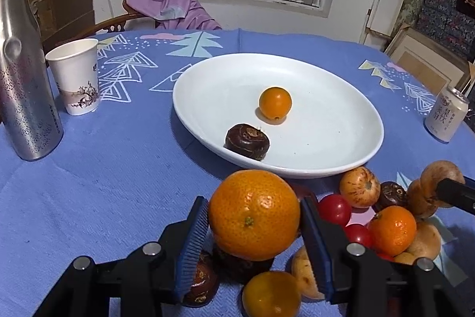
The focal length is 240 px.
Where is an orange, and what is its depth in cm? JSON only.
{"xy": [253, 208], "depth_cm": 10.4}
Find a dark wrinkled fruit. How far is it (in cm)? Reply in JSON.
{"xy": [244, 140], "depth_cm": 21.5}
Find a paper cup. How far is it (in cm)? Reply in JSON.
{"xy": [71, 61], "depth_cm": 20.5}
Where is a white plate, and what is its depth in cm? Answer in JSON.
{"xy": [332, 131], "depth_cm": 29.0}
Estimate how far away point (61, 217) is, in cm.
15.3
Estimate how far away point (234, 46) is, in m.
0.455
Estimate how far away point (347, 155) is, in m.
0.253
